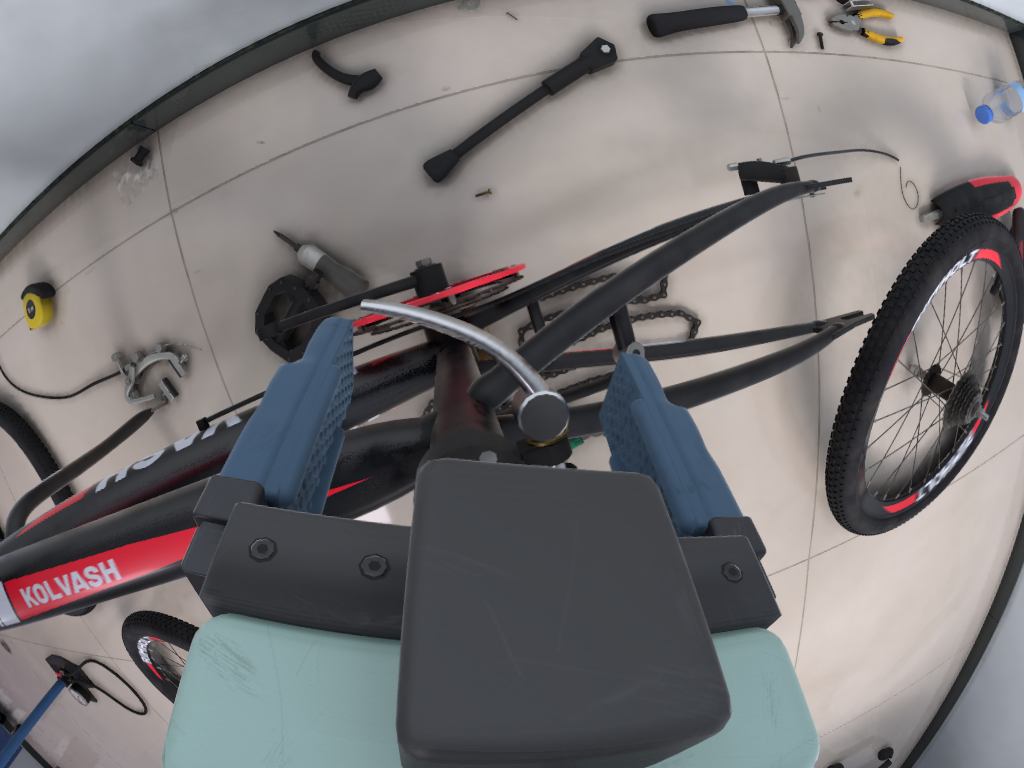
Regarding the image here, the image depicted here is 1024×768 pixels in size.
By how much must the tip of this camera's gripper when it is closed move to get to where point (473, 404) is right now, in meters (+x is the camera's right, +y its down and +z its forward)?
(-0.008, 0.014, 0.054)

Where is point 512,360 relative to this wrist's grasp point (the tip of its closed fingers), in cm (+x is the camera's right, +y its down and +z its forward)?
(0.9, -0.2, -1.4)

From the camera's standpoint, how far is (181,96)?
1.346ft

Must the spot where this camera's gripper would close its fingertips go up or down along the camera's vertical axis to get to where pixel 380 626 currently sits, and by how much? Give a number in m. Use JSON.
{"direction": "down", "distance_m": 0.038}

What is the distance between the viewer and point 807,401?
0.58 m

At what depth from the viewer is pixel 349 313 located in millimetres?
537

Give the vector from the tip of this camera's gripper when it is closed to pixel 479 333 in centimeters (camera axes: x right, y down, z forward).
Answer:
(-0.1, -1.1, -1.6)

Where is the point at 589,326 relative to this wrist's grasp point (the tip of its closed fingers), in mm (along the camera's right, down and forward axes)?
(50, -25, 85)

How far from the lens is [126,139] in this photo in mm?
429

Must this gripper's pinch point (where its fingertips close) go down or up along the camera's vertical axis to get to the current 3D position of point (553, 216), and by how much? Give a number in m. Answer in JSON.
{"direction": "up", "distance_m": 0.187}

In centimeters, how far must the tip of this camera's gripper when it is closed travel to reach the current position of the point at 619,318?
12.3

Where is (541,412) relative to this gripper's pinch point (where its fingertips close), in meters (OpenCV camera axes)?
(0.019, 0.014, -0.010)

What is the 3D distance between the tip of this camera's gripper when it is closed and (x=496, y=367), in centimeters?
7.5

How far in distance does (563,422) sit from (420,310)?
57mm

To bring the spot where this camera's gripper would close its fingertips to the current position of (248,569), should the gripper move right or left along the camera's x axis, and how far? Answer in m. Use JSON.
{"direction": "left", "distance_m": 0.029}

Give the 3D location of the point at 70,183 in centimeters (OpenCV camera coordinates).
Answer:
(-66.8, -30.3, 43.6)

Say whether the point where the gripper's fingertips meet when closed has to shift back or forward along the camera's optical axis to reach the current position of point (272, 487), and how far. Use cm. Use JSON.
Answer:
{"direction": "back", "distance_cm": 7.5}

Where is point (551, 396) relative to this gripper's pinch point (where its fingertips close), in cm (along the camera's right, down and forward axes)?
(2.2, 0.9, -1.1)
